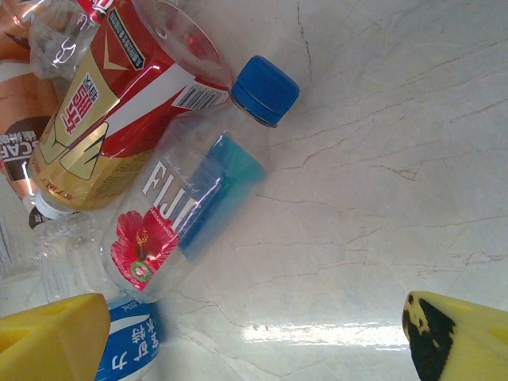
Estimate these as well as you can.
What lateral offset separates the blue label seen at <132, 343> from the gripper's fingertips, in cm?

left by 8.3 centimeters

The bottle seen at <209, 162> sideways from the fingers: how far, in cm?

left by 2.2 centimeters

Still short of the bottle seen at <209, 162> after the jaws advance 17 centimeters straight ahead? Yes or no?

no

